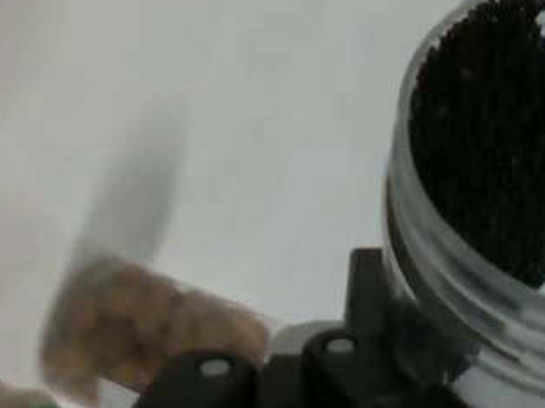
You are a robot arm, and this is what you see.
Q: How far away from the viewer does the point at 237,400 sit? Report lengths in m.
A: Maybe 0.139 m.
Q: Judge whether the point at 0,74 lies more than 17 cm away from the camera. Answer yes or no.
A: yes
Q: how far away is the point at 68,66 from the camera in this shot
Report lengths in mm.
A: I'd say 401 mm.
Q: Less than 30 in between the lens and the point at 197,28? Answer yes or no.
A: yes
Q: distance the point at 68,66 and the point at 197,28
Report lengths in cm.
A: I get 8.5 cm.
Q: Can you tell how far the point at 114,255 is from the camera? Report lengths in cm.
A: Close to 46.9 cm.
